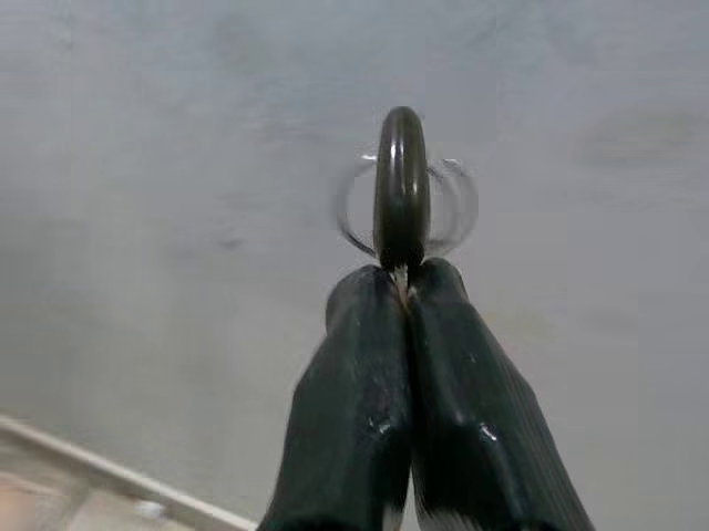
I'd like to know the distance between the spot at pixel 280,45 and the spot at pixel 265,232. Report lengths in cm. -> 17.5 cm.
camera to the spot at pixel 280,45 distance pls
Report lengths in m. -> 0.375 m.
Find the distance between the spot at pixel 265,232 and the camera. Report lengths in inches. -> 17.9 in.
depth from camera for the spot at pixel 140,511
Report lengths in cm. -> 81.1 cm.
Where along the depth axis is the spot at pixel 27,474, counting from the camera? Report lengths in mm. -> 866 mm.
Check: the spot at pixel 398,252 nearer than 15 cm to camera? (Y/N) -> Y.
